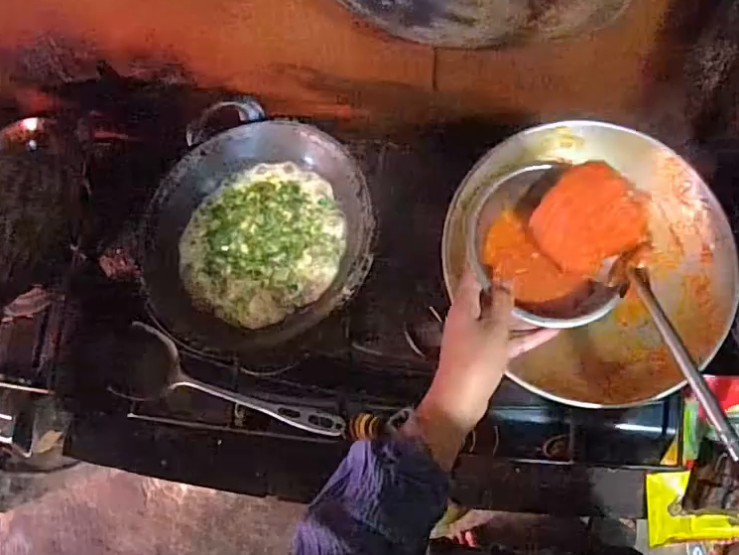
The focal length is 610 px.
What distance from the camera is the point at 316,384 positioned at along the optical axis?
75.3 cm

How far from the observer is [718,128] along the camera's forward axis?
26.12 inches

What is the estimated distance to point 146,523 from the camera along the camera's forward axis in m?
1.455

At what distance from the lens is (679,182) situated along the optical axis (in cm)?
68.1

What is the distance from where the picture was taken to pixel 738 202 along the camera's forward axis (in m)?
0.668

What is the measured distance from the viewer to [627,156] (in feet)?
2.285

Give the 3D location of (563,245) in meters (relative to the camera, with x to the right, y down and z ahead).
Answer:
(0.176, -0.031, 0.542)

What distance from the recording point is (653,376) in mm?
637

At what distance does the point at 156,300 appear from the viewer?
30.64 inches

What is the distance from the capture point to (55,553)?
1424 mm
